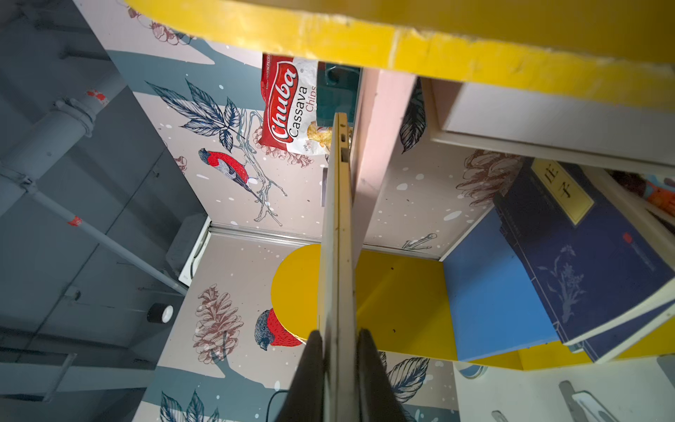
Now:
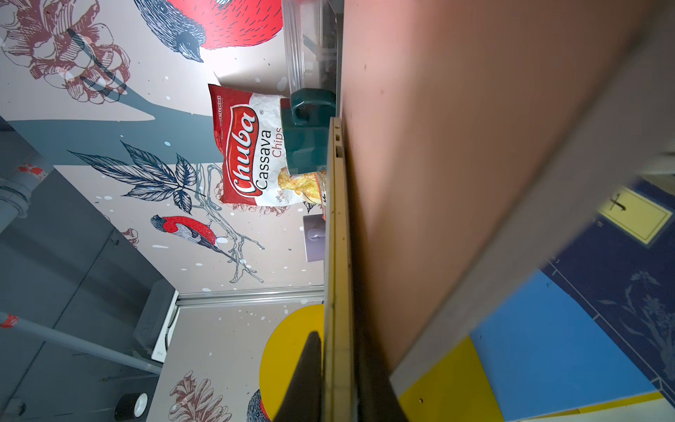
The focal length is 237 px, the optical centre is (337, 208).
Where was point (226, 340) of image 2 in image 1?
[245, 267]
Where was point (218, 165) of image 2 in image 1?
[259, 112]
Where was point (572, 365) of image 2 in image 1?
[513, 314]
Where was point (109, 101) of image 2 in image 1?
[182, 43]
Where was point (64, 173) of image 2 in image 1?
[139, 99]
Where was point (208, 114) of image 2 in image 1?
[258, 66]
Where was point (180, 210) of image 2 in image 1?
[223, 147]
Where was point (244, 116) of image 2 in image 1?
[287, 72]
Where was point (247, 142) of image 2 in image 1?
[286, 95]
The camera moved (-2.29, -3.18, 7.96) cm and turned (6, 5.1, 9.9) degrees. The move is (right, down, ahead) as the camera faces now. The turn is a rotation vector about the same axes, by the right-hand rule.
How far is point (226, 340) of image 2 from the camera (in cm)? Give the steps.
In image 1: (245, 267)
Lens distortion: small, but non-square pixels can throw off triangulation
Depth by eye: about 78.0 cm
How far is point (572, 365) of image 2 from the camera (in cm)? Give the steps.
In image 1: (513, 314)
Lens distortion: small, but non-square pixels can throw off triangulation
Depth by eye: about 27.4 cm
